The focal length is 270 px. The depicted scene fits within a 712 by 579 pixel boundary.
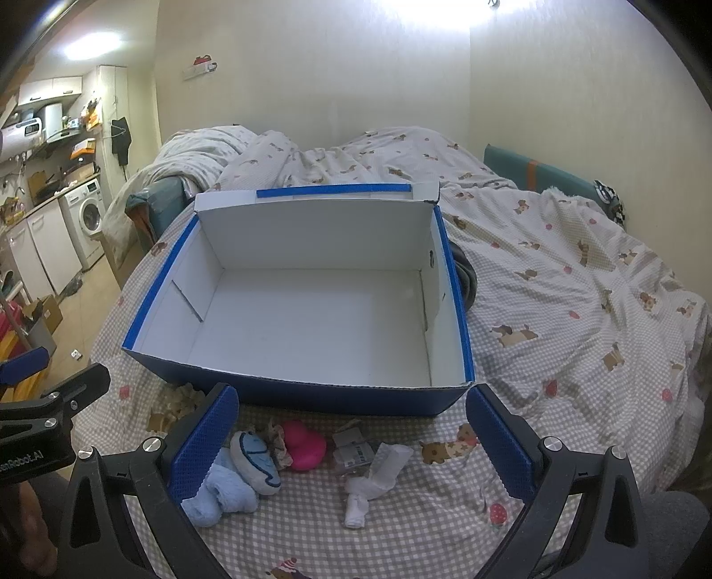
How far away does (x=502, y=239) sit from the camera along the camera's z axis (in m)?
0.59

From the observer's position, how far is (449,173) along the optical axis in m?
1.10

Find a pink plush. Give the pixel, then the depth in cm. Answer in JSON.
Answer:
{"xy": [305, 448], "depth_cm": 23.3}

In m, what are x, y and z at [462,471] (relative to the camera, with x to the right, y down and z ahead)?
(0.101, 0.153, 0.210)

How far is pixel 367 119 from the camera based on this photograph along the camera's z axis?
1459mm

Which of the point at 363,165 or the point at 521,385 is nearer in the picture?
the point at 521,385

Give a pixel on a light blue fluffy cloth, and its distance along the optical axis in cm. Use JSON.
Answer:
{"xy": [223, 492], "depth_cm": 16.1}

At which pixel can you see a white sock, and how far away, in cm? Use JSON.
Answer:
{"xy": [374, 479], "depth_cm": 20.3}

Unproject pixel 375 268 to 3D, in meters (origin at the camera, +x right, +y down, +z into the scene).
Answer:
(0.032, -0.062, 0.416)

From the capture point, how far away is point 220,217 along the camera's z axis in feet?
1.14

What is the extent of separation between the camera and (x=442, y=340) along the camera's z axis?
27.4cm

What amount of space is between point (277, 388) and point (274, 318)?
17.3 centimetres

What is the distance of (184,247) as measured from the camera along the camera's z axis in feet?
1.03

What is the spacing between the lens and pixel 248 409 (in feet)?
0.93

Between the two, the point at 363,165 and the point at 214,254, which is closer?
the point at 214,254

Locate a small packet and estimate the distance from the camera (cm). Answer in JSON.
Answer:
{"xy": [354, 448], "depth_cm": 24.9}

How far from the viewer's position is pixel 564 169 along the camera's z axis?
881 mm

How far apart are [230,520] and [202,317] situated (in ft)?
0.96

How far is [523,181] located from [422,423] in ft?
4.47

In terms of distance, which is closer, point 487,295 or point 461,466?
point 461,466

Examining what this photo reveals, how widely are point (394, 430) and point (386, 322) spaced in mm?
144
